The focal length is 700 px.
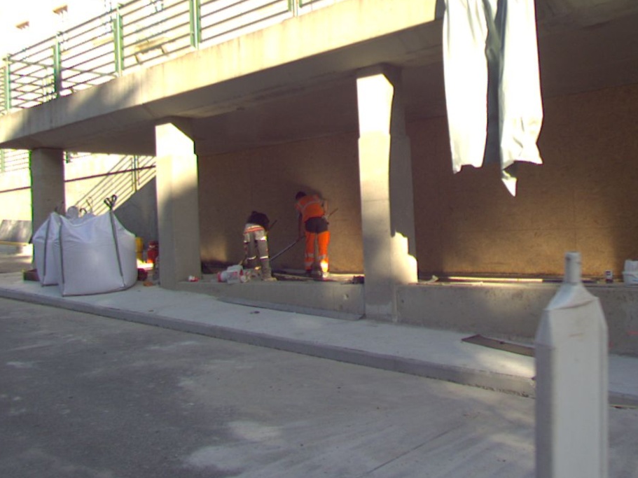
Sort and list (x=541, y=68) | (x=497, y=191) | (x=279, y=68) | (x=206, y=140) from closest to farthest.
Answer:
1. (x=541, y=68)
2. (x=279, y=68)
3. (x=497, y=191)
4. (x=206, y=140)

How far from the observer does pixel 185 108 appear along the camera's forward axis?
9910 millimetres

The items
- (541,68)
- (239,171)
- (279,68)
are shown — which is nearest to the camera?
(541,68)

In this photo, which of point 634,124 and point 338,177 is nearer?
point 634,124

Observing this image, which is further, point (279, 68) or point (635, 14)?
point (279, 68)

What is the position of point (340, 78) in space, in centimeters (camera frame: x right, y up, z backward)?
(25, 184, -808)

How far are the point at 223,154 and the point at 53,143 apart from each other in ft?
12.8

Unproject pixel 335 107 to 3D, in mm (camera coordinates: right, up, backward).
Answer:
(273, 1956, -10547)

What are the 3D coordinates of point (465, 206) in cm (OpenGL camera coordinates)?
(248, 53, -1162)

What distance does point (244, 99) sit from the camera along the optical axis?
30.2 feet

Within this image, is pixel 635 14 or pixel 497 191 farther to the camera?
pixel 497 191

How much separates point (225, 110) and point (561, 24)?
16.5 ft

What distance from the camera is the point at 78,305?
414 inches

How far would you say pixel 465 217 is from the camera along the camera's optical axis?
458 inches

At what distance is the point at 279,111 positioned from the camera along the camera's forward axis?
35.8 ft

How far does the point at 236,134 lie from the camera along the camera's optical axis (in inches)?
507

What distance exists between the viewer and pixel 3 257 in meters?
23.7

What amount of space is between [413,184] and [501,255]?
3.87 m

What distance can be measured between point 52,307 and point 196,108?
358cm

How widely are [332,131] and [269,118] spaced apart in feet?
6.18

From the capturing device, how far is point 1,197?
25375mm

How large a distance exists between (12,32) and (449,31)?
33.8 meters

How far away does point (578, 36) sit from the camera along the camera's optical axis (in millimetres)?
7145
